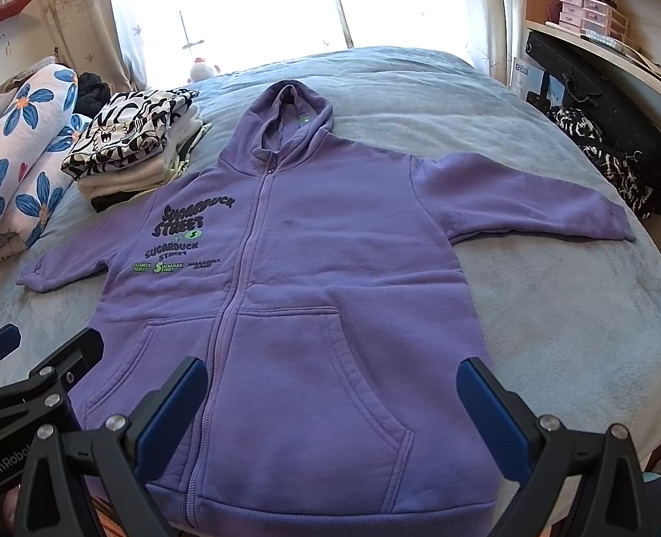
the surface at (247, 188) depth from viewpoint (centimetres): 46.3
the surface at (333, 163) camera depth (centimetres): 47.4
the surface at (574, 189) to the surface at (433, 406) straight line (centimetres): 45.6
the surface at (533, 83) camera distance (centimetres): 85.4
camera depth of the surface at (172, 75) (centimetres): 113.1
